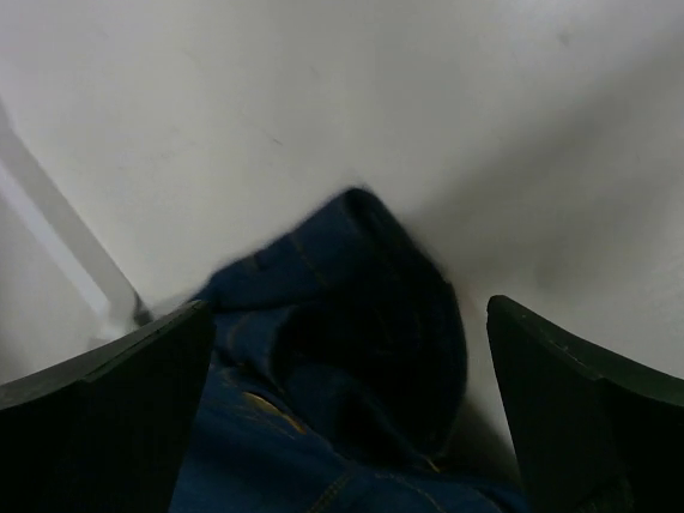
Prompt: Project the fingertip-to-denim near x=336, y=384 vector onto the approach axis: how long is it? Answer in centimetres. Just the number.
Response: 0.7

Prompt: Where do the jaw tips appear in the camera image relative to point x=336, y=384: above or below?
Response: above

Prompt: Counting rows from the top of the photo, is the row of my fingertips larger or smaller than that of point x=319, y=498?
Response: smaller

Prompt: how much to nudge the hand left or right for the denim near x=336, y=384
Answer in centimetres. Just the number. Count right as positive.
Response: -0.8

